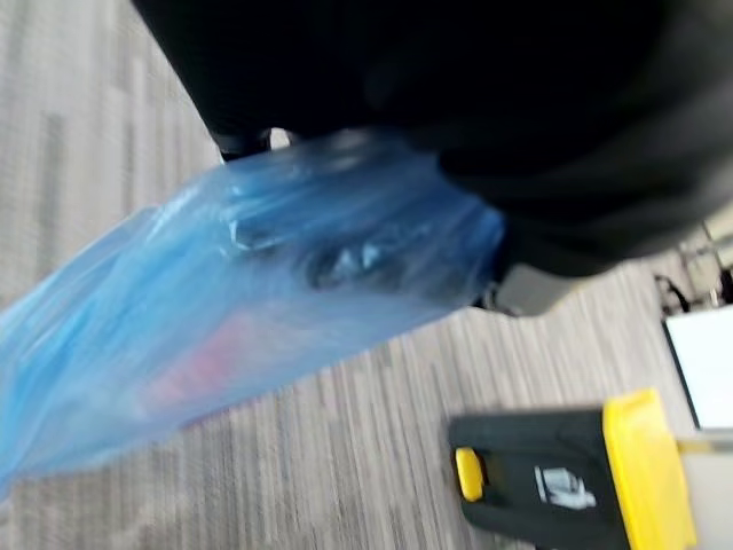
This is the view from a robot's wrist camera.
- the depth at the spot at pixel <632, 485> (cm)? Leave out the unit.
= 67.2
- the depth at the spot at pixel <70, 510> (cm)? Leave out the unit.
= 47.5
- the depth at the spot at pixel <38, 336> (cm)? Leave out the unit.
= 12.2
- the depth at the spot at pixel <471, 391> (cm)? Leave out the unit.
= 104.0
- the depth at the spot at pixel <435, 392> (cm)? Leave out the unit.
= 94.9
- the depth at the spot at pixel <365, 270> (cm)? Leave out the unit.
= 11.1
